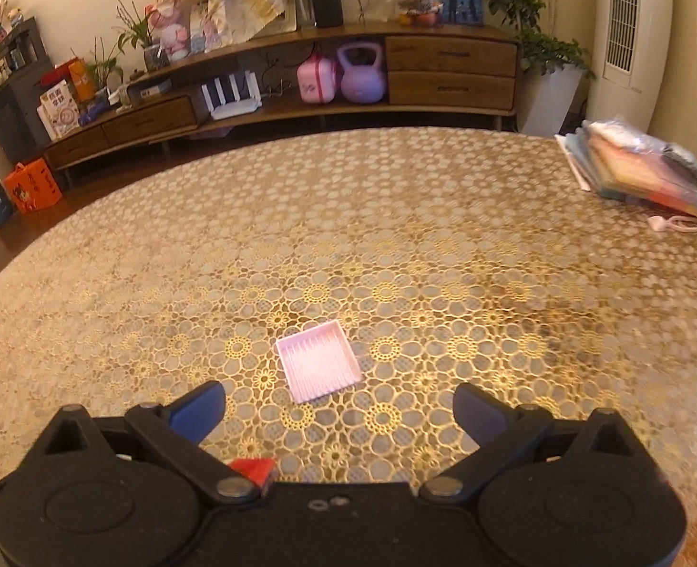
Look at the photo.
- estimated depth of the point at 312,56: 125 centimeters.
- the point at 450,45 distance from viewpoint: 106 centimeters.
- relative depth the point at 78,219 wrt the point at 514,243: 13 centimeters.
